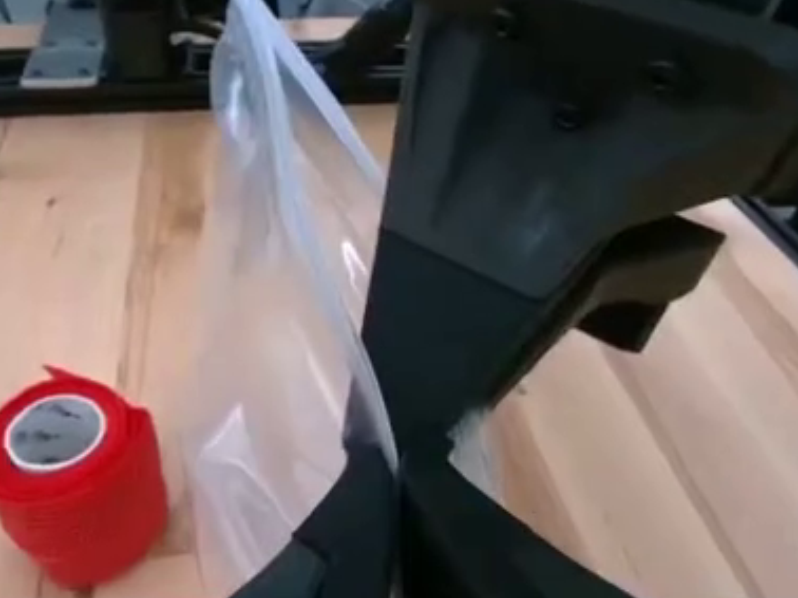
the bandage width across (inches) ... 3
